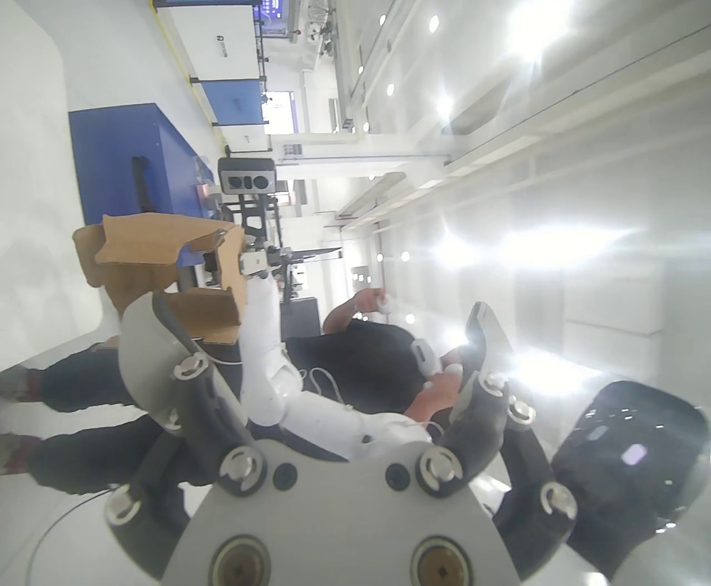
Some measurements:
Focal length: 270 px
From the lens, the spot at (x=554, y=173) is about 4.89 metres away.
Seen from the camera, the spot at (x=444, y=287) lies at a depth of 6.87 metres.
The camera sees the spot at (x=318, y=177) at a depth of 6.79 metres.
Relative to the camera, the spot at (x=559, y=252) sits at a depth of 4.98 metres.
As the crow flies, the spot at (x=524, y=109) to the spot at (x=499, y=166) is 1.17 metres.
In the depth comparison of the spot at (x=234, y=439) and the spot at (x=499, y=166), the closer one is the spot at (x=234, y=439).
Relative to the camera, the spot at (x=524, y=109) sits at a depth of 4.71 metres.
